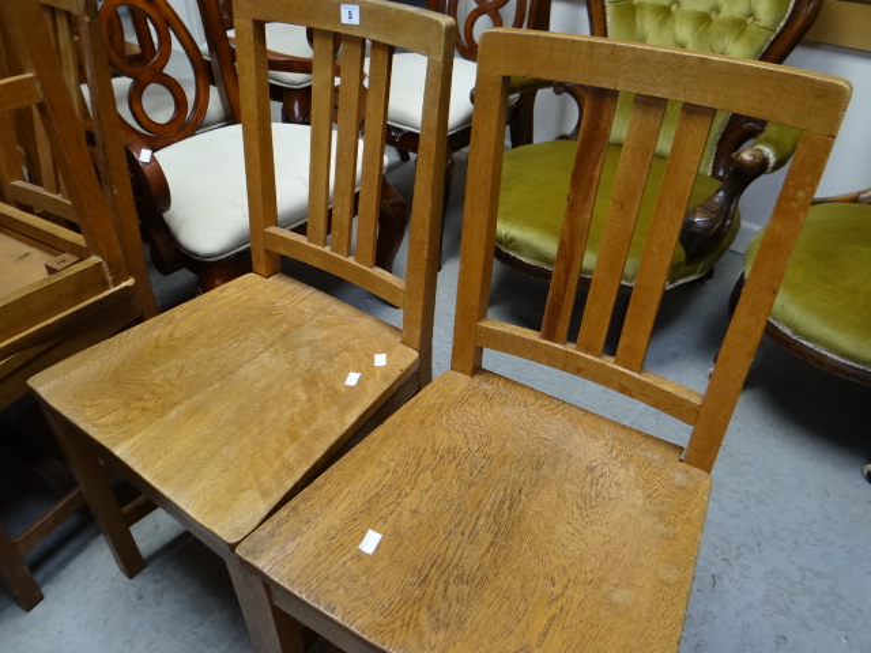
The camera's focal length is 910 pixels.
Input: Figure out whether the wooden chair seat at (230, 395) or the white upholstered chair seat at (226, 189) is nearer the camera.
Output: the wooden chair seat
Input: Say the depth of the green seat cushion at (547, 206). Report lengths in feet. Round it.
Output: 6 feet
Input: How far off is pixel (342, 359) from whoever took this picture in feet? Round it.
Output: 4 feet
Input: Any idea how far the wooden chair seat at (230, 395) is from the green seat cushion at (547, 206) in feet? Round it.
Output: 3 feet
Input: What's the distance from my viewpoint to pixel (14, 343) in feet? Round it.
Output: 4 feet
Input: What's the camera depth reading for pixel (558, 502) in feet? Round it.
Output: 4 feet
Input: What's the depth of pixel (772, 423) in this frame in feet? Round it.
Output: 6 feet
